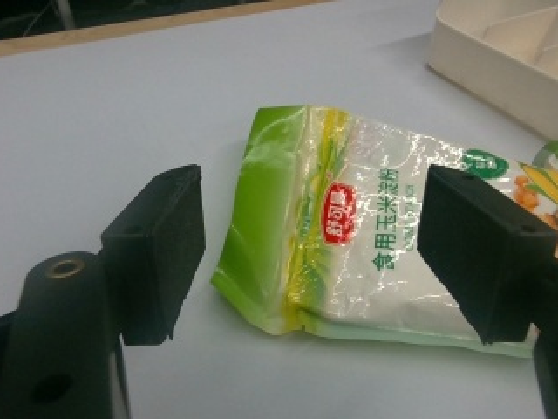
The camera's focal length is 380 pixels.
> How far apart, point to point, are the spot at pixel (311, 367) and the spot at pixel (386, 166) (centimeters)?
Approx. 11.9 cm
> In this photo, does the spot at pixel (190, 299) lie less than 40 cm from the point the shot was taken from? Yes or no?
Yes
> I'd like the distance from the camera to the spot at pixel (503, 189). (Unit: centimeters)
Approx. 20.7 cm
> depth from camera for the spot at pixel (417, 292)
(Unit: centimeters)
Approx. 18.6 cm
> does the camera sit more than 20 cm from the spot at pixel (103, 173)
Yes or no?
Yes
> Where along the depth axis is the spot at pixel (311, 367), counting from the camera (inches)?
Approx. 7.0 in
